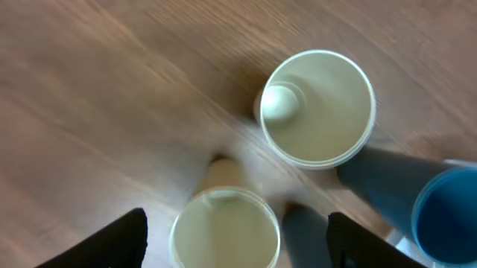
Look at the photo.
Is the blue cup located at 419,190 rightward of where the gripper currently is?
Yep
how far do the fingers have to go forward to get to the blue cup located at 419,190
3.8 in
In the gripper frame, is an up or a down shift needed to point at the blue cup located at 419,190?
Down
